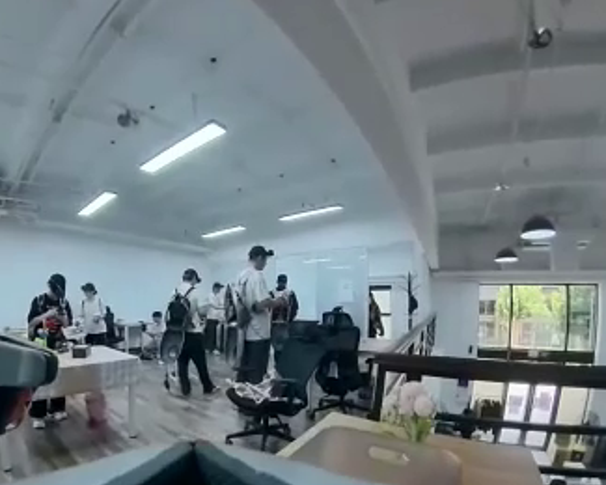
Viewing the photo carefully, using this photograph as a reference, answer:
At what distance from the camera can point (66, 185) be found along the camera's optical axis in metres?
4.079

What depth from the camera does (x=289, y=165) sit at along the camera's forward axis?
5195 mm

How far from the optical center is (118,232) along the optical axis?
16.416 feet

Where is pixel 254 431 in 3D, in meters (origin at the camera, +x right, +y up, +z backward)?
(-0.306, -1.548, -1.983)

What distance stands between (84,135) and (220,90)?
77.82 inches

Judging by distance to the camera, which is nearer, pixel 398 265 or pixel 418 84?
pixel 418 84

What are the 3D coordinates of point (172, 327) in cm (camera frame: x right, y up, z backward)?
(-164.0, -107.3, -322.1)

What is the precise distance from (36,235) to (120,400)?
3734mm

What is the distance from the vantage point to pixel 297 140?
4488mm

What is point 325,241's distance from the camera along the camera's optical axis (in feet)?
20.421

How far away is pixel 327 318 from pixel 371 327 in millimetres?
3099

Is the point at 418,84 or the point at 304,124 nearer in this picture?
the point at 418,84

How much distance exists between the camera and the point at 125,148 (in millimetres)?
3683

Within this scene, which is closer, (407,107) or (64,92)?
(64,92)

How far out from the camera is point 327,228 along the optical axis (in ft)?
20.656

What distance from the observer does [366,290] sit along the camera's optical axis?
18.706ft

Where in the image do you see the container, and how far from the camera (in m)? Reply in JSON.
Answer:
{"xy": [392, 461], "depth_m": 0.447}

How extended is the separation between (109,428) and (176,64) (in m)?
3.741
